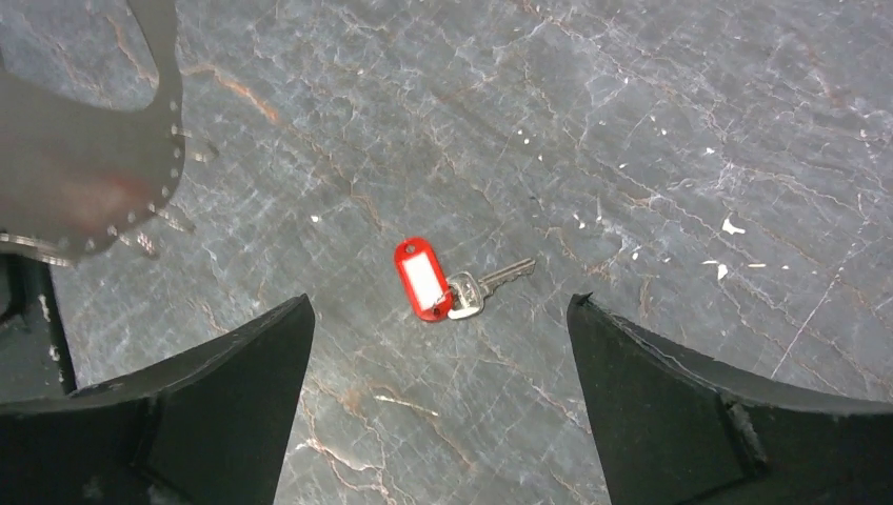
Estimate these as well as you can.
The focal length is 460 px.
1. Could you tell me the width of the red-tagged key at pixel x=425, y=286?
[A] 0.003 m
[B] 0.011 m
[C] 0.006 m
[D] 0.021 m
D
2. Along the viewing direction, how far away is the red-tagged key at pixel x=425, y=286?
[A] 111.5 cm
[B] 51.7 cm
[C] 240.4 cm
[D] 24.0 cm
D
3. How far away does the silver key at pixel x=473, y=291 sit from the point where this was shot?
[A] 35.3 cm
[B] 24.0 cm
B
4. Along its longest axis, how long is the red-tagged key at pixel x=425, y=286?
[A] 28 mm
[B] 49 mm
B
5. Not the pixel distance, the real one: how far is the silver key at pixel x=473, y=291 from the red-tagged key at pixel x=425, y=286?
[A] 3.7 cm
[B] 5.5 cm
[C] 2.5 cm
C
